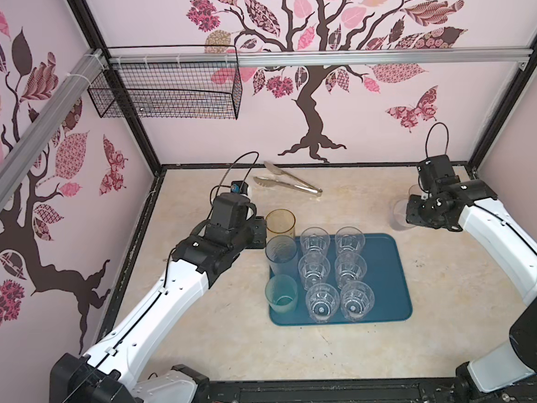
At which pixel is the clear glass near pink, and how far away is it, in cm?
(314, 240), 101.1 cm
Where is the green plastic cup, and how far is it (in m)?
(281, 290), 0.868 m
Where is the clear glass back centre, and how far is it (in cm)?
(357, 299), 89.8 cm
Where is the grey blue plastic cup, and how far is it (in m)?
(281, 251), 0.921 m
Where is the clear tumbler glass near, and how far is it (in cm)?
(348, 267), 94.5 cm
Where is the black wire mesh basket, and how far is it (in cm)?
(192, 91), 81.7 cm
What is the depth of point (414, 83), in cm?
103.9
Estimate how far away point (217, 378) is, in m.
0.796
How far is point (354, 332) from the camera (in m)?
0.860
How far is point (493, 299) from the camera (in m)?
0.917
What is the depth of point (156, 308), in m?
0.465
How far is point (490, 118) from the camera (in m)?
1.134
